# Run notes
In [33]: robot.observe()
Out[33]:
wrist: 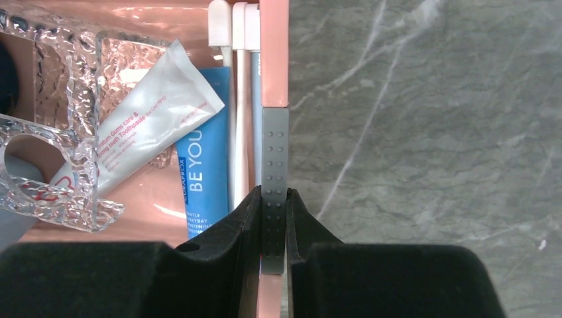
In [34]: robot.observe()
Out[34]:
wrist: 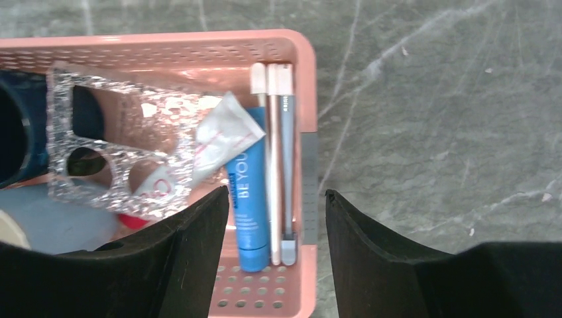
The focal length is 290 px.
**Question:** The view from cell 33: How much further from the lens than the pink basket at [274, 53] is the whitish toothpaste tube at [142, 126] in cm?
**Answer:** 6.6

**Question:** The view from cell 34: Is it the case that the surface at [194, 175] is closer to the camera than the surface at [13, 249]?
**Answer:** No.

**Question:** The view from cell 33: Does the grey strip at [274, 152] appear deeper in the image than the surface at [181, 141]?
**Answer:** No.

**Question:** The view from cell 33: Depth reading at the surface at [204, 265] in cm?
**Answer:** 4.3

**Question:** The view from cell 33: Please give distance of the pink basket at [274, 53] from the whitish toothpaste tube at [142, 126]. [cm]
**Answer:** 10.8

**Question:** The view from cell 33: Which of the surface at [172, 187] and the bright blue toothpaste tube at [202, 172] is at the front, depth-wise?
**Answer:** bright blue toothpaste tube at [202, 172]

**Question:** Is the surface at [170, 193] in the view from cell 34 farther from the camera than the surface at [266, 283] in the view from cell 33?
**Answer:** Yes.

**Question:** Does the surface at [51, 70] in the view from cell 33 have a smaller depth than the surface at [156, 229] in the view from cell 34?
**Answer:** No.

